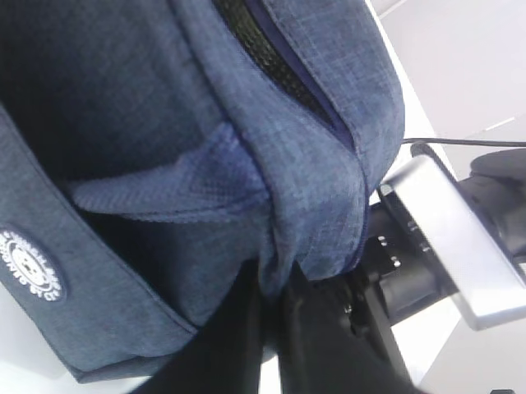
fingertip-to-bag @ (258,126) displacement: left: 0.003m, then up: 0.052m, then back: 0.009m
